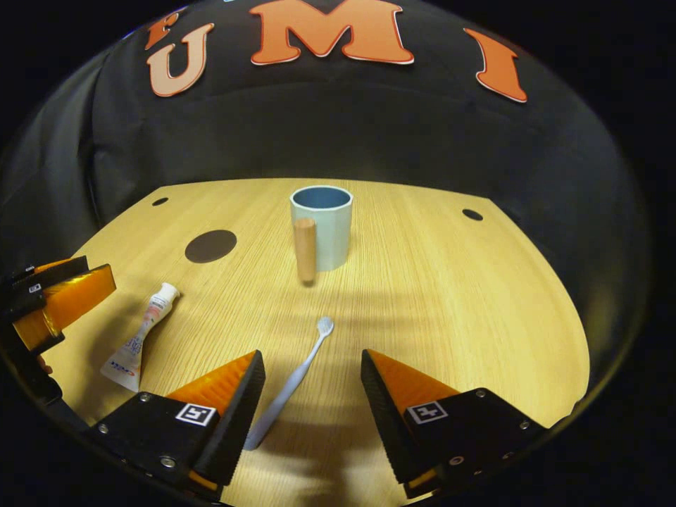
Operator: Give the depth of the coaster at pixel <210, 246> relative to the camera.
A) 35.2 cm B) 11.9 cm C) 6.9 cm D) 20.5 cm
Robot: A) 35.2 cm
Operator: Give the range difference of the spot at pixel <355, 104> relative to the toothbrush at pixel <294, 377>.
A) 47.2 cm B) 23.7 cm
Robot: B) 23.7 cm
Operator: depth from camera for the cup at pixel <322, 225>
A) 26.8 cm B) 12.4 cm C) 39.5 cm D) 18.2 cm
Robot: A) 26.8 cm
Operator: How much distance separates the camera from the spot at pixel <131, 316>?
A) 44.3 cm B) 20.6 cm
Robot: B) 20.6 cm
